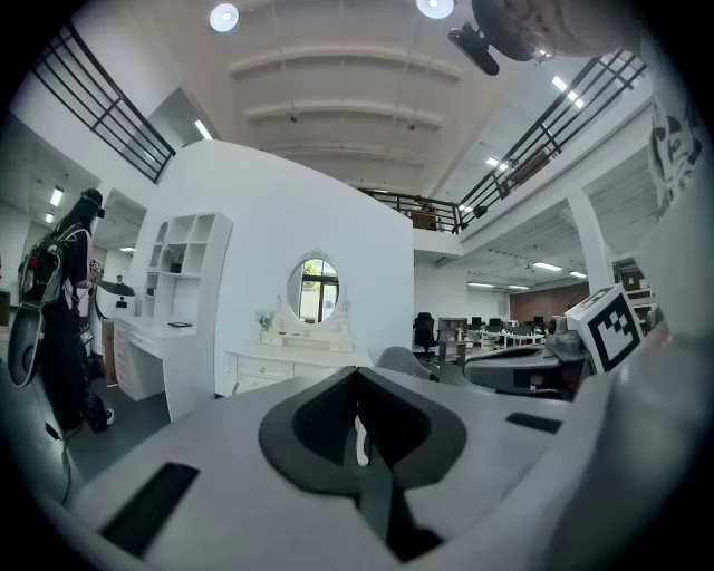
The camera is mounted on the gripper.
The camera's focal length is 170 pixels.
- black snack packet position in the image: Not in the image
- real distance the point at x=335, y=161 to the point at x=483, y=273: 6.0 m
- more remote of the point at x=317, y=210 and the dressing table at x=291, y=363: The point at x=317, y=210
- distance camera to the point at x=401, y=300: 1.5 m
